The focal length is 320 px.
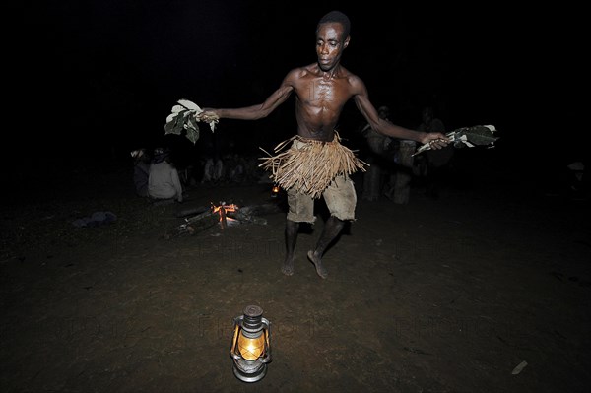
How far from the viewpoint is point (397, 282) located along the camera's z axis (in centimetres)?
355

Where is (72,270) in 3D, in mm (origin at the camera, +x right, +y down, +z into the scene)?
(-2479, 821, 3578)

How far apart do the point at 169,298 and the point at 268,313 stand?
973 mm

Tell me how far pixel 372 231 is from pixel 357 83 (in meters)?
2.57

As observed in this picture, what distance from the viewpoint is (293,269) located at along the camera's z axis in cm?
367

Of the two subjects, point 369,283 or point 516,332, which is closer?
point 516,332

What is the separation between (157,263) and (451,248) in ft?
12.8

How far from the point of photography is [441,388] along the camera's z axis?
7.23 ft

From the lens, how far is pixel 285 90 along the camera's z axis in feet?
10.7

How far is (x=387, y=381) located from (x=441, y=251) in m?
2.62

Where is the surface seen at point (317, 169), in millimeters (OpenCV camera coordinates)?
(222, -267, 3232)

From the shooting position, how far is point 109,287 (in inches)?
128

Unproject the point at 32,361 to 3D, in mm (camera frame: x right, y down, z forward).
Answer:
(-1866, 1176, 2289)

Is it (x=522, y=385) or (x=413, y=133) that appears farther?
(x=413, y=133)

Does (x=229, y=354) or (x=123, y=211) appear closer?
(x=229, y=354)

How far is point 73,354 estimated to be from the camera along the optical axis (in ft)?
7.76

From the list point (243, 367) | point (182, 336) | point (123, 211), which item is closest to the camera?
point (243, 367)

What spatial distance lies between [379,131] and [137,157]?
5268mm

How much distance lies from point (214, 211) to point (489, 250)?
4.07m

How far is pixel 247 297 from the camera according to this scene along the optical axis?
3.15 metres

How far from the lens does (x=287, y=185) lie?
3346mm

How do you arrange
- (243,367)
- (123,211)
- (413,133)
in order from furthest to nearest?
1. (123,211)
2. (413,133)
3. (243,367)

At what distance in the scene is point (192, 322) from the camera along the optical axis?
9.02ft
